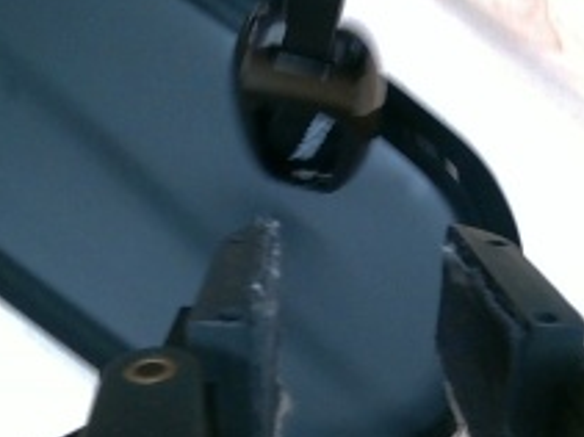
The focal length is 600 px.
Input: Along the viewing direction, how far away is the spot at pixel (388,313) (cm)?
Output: It's roughly 25.2cm from the lens.
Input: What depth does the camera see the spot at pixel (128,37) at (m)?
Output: The spot at pixel (128,37) sits about 0.265m away.
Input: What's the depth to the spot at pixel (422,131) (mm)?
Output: About 253mm.
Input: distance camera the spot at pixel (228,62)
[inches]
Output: Looks like 10.4in.
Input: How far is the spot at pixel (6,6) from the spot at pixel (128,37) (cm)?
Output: ~5.3cm
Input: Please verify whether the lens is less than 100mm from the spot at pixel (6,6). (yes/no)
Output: No
